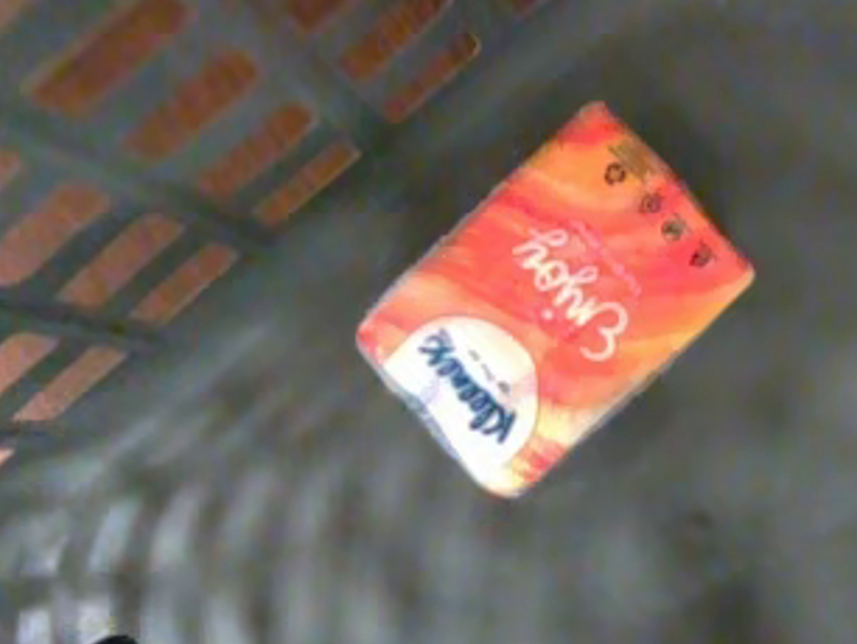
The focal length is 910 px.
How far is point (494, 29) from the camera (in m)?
0.20
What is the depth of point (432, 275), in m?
0.19
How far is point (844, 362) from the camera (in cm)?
21.0
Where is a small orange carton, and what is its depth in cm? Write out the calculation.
Pixel: (541, 315)
Edges: (425, 422), (681, 183)
Apparent span = √((681 − 425)² + (422 − 183)²) = 350 px
Physical span ≈ 7.4 cm
Depth = focal length × physical span / apparent span = 910 × 7.4 / 350 = 19.2 cm
